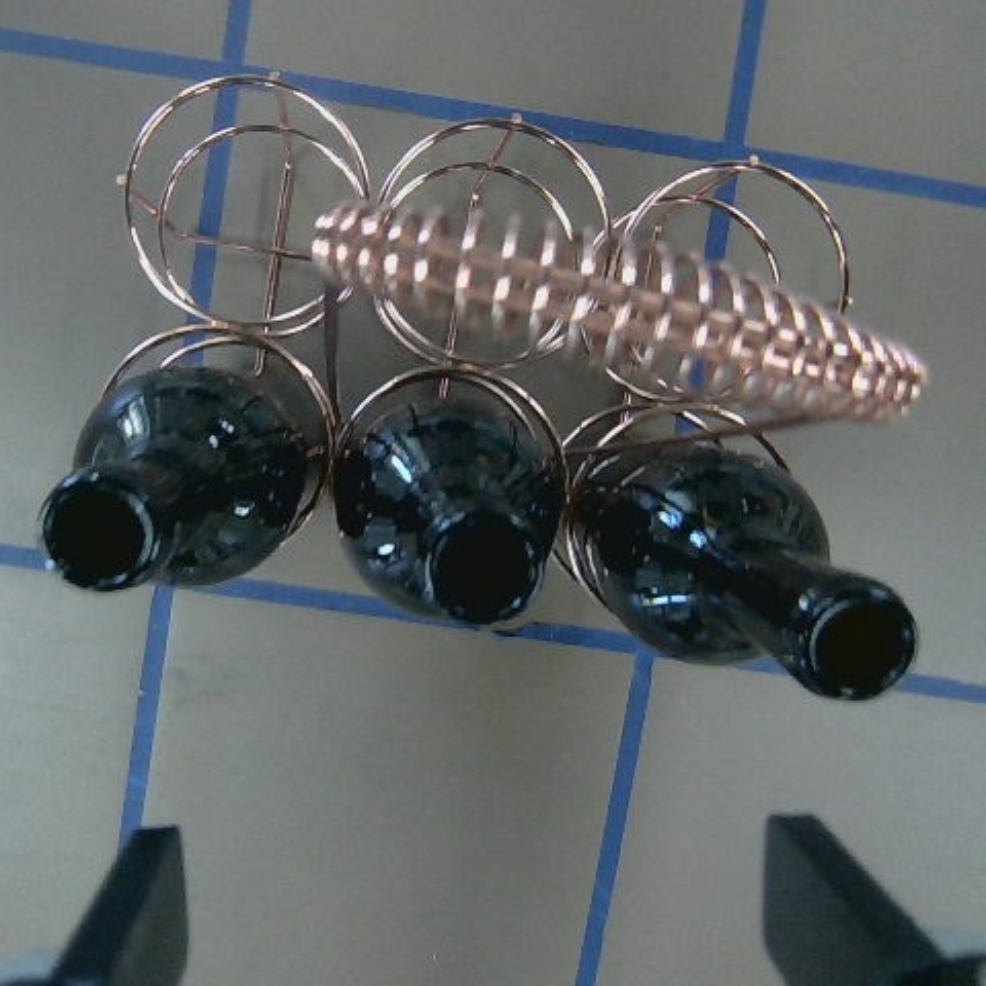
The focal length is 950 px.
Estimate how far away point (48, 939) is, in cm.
47.2
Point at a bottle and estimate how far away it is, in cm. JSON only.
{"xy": [701, 543], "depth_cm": 28.3}
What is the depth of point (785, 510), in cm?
28.1
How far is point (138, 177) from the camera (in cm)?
43.8
